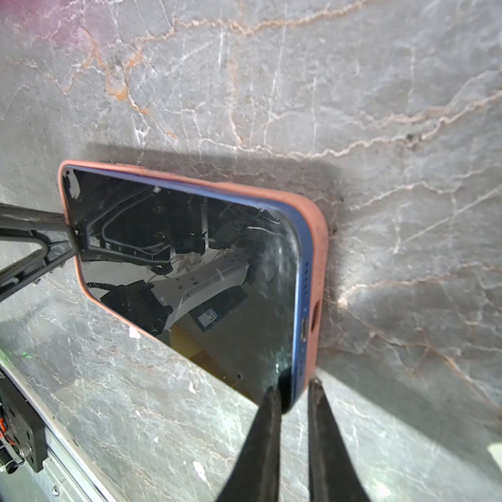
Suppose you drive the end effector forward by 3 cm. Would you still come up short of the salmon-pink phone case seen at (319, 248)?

No.

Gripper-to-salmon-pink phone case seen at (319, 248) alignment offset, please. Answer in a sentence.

The alignment correction needed for the salmon-pink phone case seen at (319, 248) in the gripper frame is 1.0 cm to the right and 4.5 cm up.

